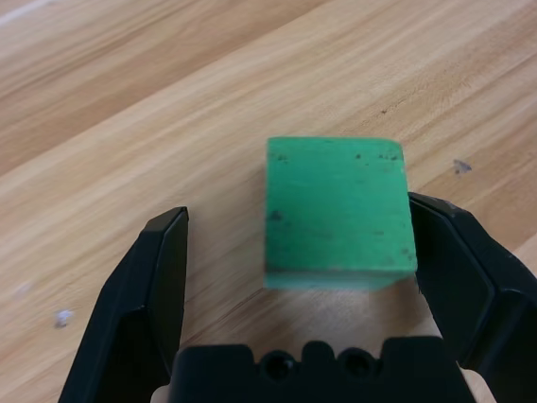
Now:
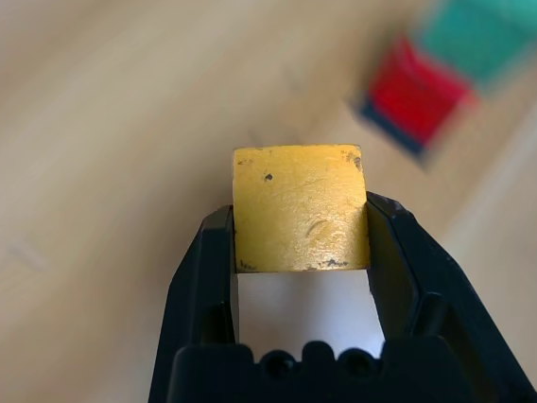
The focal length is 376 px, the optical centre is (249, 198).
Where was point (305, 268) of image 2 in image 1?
moved
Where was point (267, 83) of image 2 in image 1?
[424, 164]
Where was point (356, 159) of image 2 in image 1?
moved
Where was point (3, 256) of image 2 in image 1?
[19, 314]
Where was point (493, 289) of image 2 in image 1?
out of view
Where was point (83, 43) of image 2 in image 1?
[198, 61]
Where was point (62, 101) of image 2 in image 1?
[154, 125]
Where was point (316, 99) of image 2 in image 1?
[493, 202]
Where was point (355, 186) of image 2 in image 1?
moved
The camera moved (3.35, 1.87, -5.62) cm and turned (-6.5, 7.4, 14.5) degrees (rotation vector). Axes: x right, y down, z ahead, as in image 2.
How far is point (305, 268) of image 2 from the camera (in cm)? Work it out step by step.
Same point in image 1: it moved, so can't triangulate
Depth by eye: about 10.9 cm
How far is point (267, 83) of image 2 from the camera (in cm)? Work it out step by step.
Same point in image 1: (424, 164)
Lens distortion: small
Without the rotation = (424, 164) rotated by (6.5, -7.4, -14.5) degrees = (353, 87)
Parallax in x = 353 - 267 = 86 px
Pixels from centre = 353 - 249 = 104 px
Depth = (focal length * move right - pixels from centre * move ahead) / parallax = (376 * 3.35 - 104 * (-5.62)) / 86 = (1259.6 - (-584.48)) / 86 = 1844.08 / 86 = 21.4 cm
